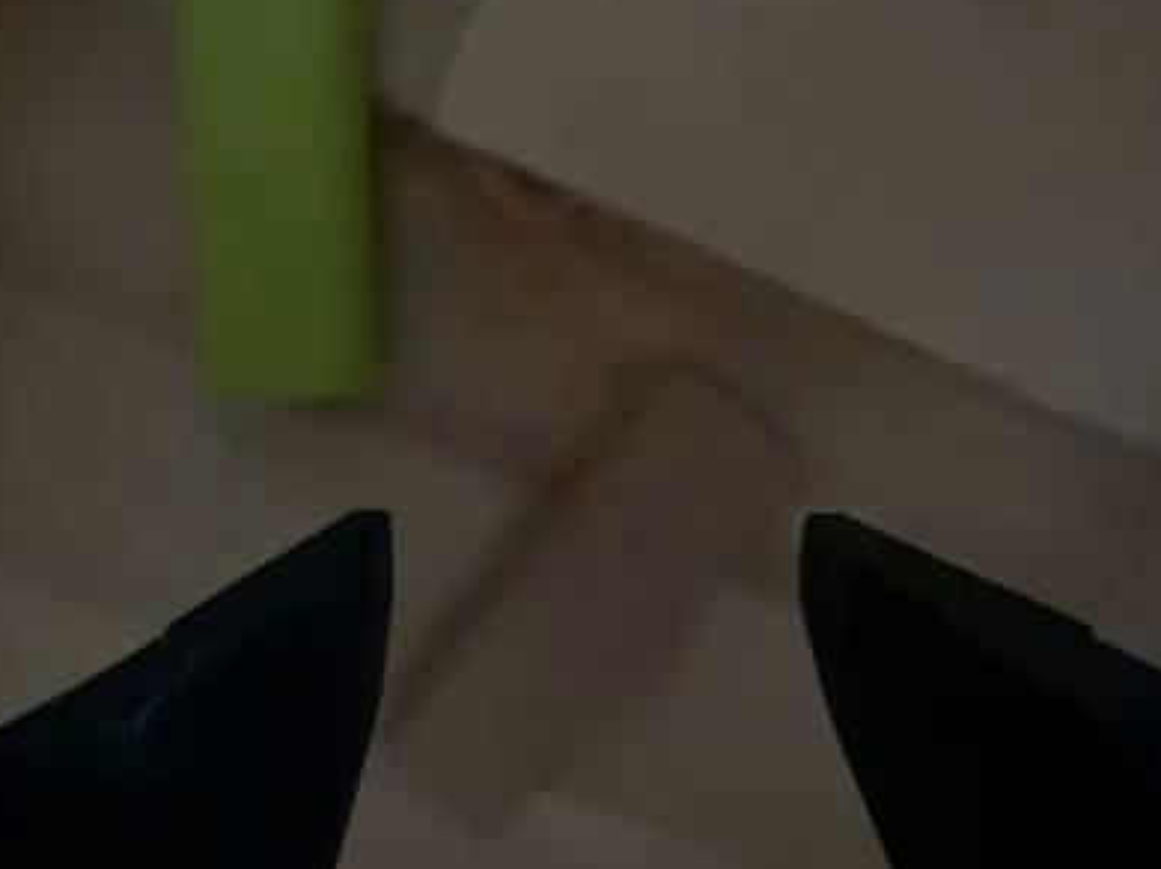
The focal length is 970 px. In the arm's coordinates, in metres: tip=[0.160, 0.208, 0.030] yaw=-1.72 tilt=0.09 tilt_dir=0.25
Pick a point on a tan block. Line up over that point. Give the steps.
Tan block: at (614, 522)
Where the gripper would land: (589, 422)
Offset right in the picture ≈ 0.005 m
Offset up in the picture ≈ -0.017 m
Picture right, in the arm's axes = (cos(yaw), sin(yaw)) = (cos(-1.72), sin(-1.72)) = (-0.149, -0.989)
Picture up, in the arm's axes = (-sin(yaw), cos(yaw)) = (0.989, -0.149)
Move = offset right · picture right + offset up · picture up = 0.005 · (-0.149, -0.989) + (-0.017) · (0.989, -0.149) = (-0.018, -0.002) m
New position = tip + move = (0.160, 0.208) + (-0.018, -0.002) = (0.142, 0.206) m
Length of the move = √((-0.018)² + (-0.002)²) = 0.018 m
Lined up already (within 0.02 m)? 0.018 < 0.02, so yes
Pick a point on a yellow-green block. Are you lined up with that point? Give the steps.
Yellow-green block: at (275, 123)
Where the gripper would land: (589, 422)
Offset right in the picture ≈ -0.042 m
Offset up in the picture ≈ 0.045 m
Picture right, in the arm's axes = (cos(yaw), sin(yaw)) = (cos(-1.72), sin(-1.72)) = (-0.149, -0.989)
Picture up, in the arm's axes = (-sin(yaw), cos(yaw)) = (0.989, -0.149)
Move = offset right · picture right + offset up · picture up = -0.042 · (-0.149, -0.989) + 0.045 · (0.989, -0.149) = (0.051, 0.035) m
New position = tip + move = (0.160, 0.208) + (0.051, 0.035) = (0.211, 0.243) m
Length of the move = √(0.051² + 0.035²) = 0.062 m
Lined up (within 0.02 m)? 0.062 ≥ 0.02, so no
